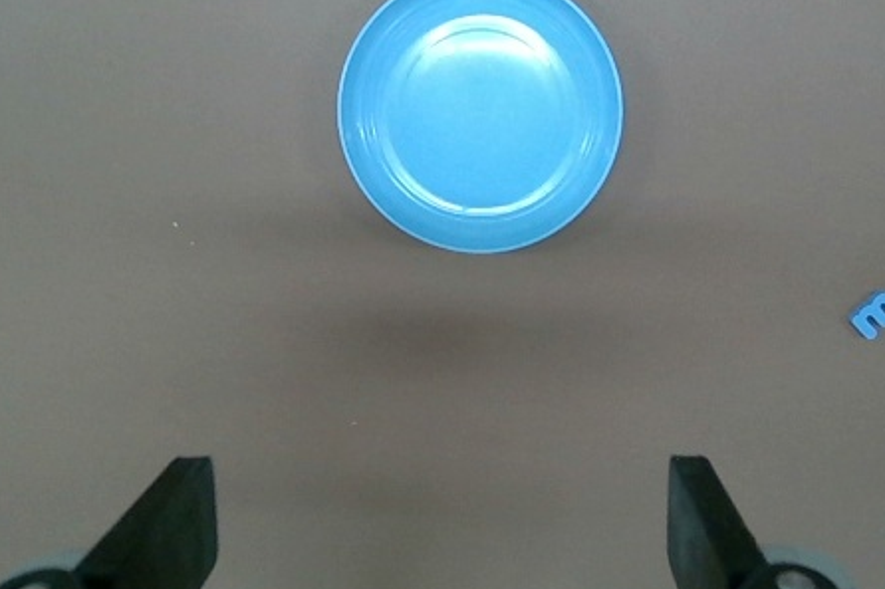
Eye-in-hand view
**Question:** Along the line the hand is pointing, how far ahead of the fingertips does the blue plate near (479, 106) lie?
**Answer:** Something like 39 cm.

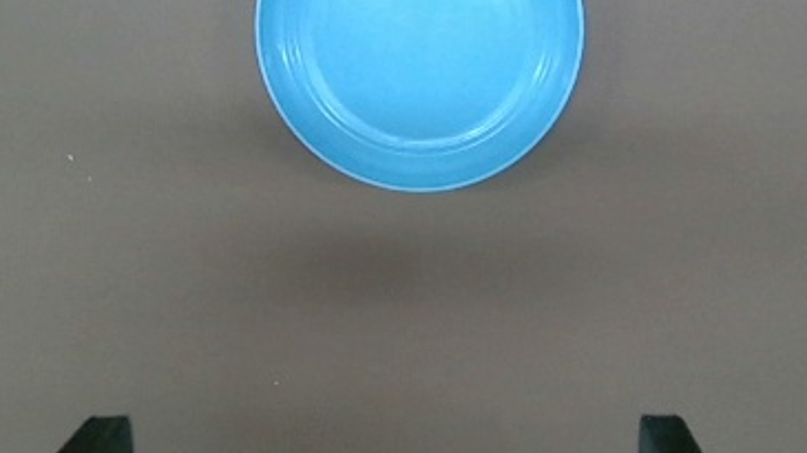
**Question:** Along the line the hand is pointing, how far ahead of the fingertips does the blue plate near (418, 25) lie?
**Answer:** Something like 38 cm.

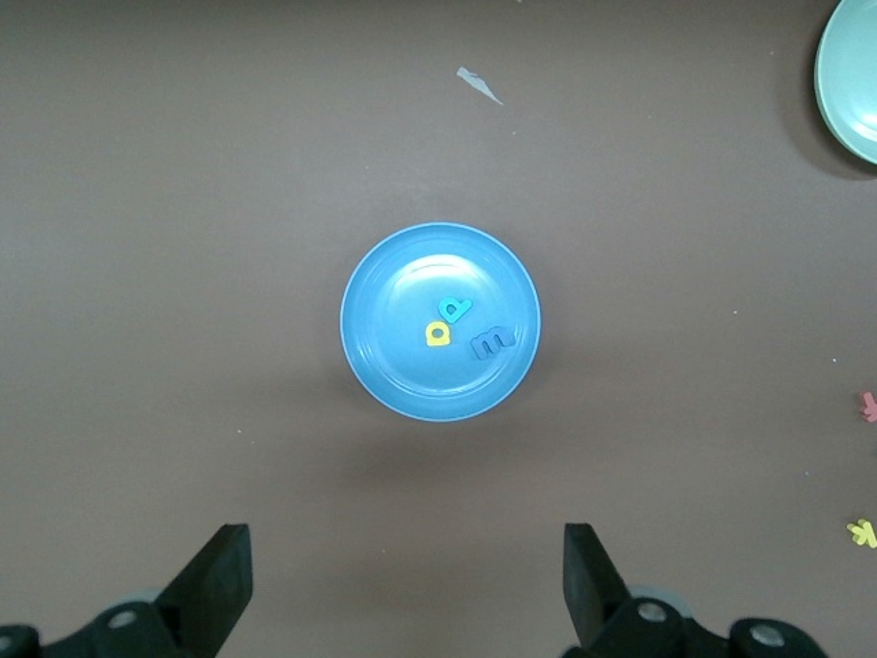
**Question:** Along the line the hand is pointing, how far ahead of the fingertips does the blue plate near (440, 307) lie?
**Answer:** Something like 38 cm.

